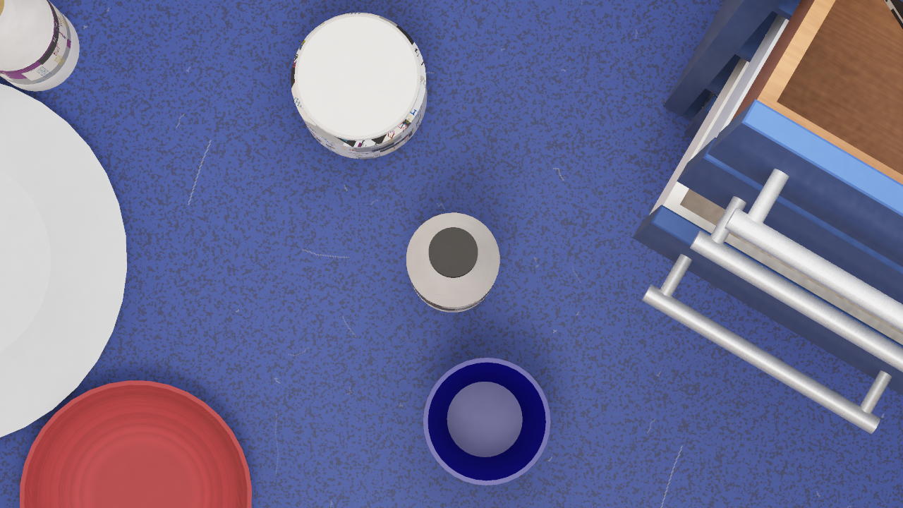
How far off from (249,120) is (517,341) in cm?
24.1

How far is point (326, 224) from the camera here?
176.9 cm

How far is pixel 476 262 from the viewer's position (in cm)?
157.5

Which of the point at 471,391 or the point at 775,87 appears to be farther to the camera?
the point at 471,391

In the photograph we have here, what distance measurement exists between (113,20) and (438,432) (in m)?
0.369

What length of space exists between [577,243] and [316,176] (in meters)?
0.187

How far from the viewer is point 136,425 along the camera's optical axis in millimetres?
1754

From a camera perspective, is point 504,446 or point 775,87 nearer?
point 775,87

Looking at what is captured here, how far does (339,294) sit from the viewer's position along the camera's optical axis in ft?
5.796

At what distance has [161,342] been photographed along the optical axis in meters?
1.765

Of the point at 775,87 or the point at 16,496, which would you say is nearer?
the point at 775,87

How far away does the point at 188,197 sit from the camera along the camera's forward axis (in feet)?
5.807

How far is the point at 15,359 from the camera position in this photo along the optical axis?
5.764 ft

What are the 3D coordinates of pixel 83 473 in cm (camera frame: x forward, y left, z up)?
(175.6, 25.3, -15.1)

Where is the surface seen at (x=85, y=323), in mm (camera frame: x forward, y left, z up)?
(1751, 251, -48)

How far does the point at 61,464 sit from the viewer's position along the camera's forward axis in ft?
5.727

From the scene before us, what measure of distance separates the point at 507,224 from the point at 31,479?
0.370 m

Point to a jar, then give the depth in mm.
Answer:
(360,85), 1659 mm
